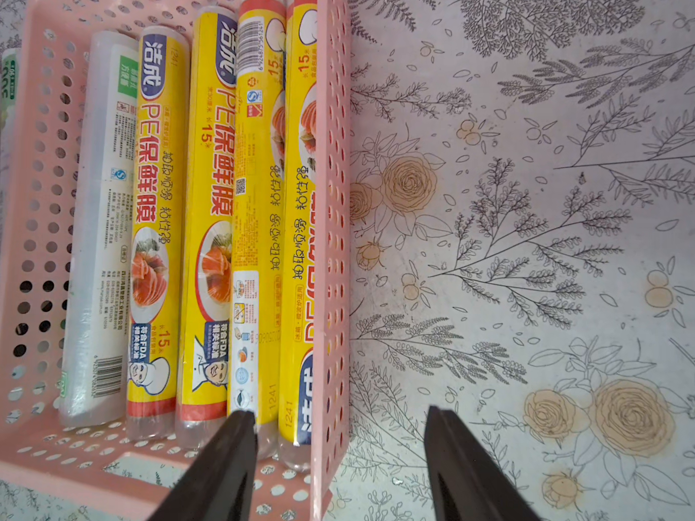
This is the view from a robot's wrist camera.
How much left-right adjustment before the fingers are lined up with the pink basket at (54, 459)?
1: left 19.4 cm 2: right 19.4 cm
1
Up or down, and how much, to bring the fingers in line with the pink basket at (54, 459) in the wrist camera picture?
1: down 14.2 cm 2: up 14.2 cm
1
